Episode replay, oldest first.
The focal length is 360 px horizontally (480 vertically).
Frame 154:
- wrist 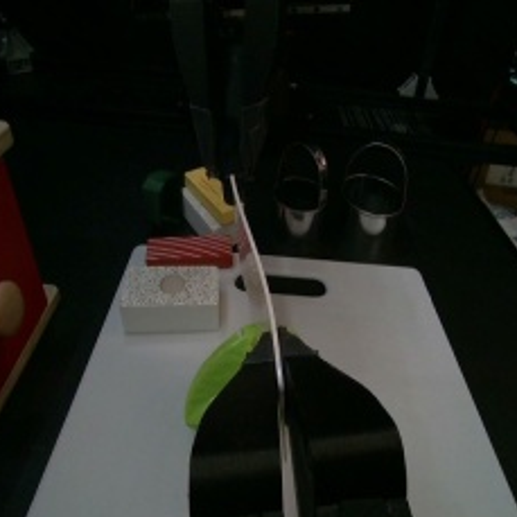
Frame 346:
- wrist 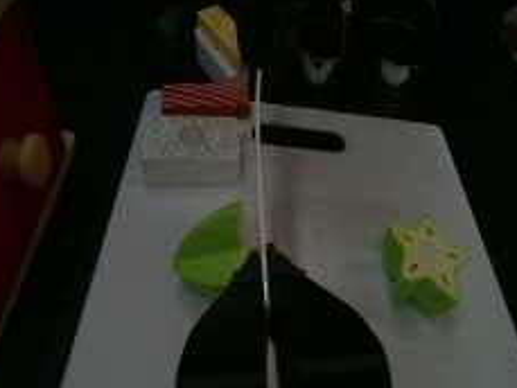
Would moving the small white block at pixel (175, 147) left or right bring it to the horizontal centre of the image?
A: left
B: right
B
